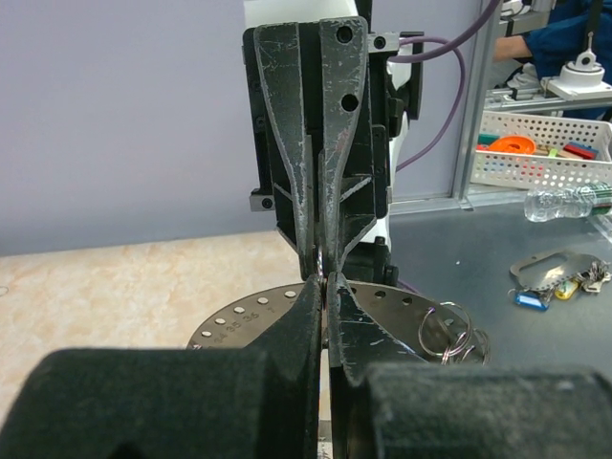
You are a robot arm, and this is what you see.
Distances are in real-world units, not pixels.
Q: Find the distance between the spot at pixel <476, 235> and the spot at pixel <299, 239>. No need to be exact.
A: 26 inches
Q: Work out how far the spot at pixel <299, 239> is from the camera's viewpoint. No need to be exact.
A: 6 inches
Q: Let me know the depth of the spot at pixel <476, 235>. No need to be exact.
A: 29 inches
Q: Which is closer to where the photo was taken from, the spot at pixel <452, 175> or the spot at pixel <352, 77>?
A: the spot at pixel <352, 77>
Q: If I'm looking through this camera, how far away is the spot at pixel <259, 161>? No need to be exact.
A: 9 inches
Q: So how far away from us is the spot at pixel <342, 191> in this picture? No need to be exact.
A: 8 inches
